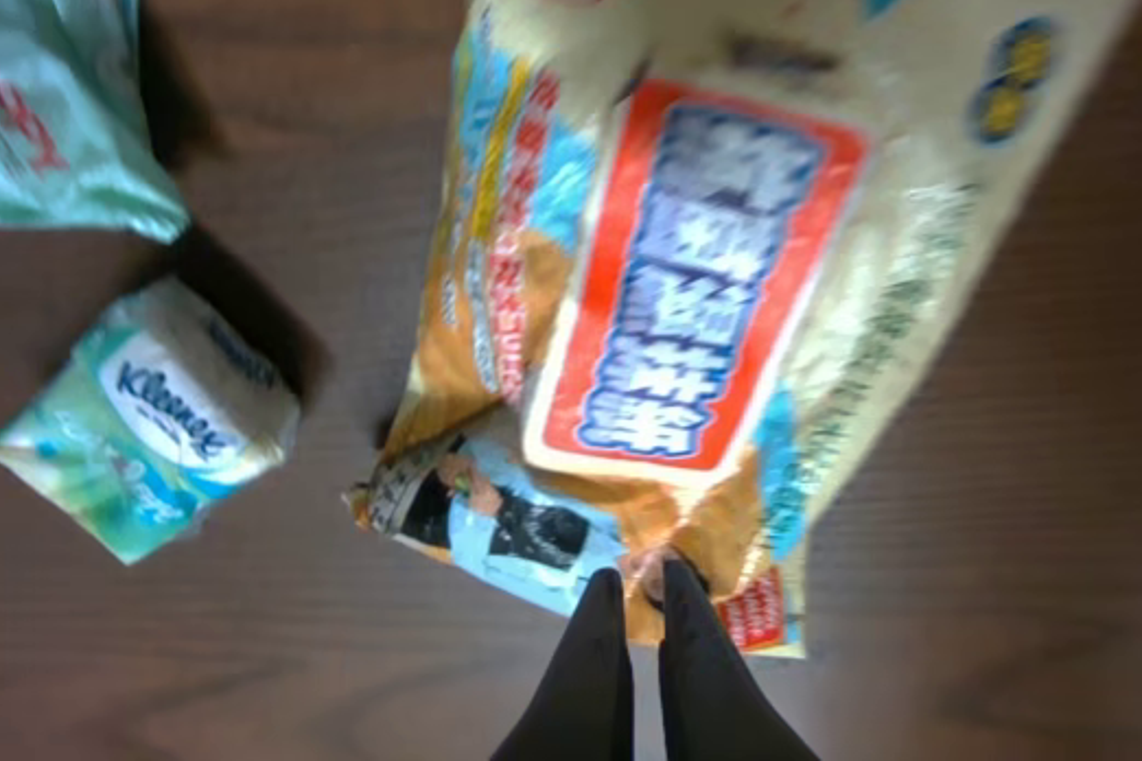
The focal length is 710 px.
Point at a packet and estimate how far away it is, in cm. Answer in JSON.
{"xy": [160, 423], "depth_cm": 17.4}
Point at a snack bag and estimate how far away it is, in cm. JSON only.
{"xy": [44, 162], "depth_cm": 14.8}
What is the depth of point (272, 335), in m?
0.200
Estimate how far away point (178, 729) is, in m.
0.282
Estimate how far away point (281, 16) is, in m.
0.163
